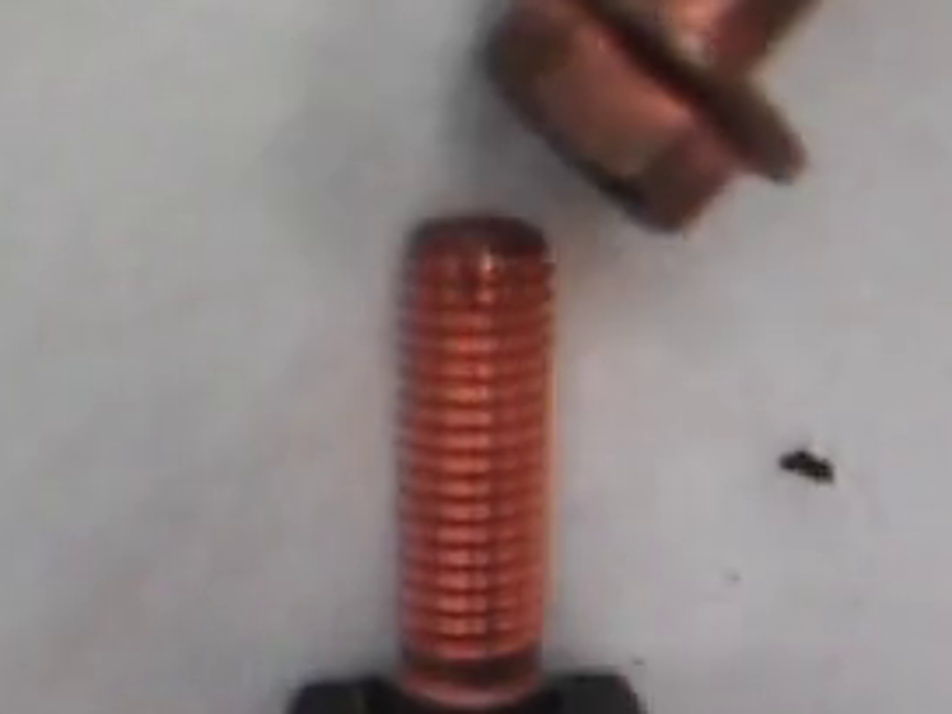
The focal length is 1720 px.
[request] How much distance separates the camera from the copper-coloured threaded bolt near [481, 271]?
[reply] About 3.9in.
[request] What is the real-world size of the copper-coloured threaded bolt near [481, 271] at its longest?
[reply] 1.2in or so.
